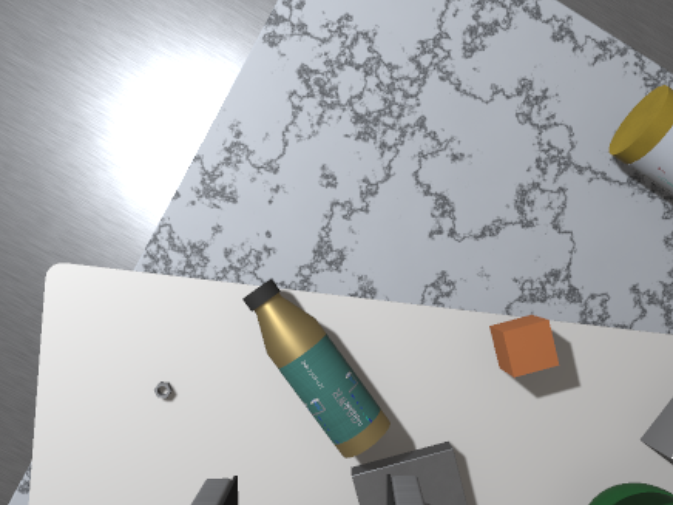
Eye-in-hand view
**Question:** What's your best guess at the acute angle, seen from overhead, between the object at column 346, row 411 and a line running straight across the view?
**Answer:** 55 degrees

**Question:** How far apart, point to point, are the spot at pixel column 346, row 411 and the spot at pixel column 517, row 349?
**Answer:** 15 cm

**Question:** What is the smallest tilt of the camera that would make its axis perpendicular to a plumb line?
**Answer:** 89 degrees

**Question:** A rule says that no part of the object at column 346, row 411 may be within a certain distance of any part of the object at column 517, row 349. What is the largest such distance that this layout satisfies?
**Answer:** 11 cm

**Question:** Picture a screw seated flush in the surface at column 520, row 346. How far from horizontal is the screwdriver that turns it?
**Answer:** 90 degrees

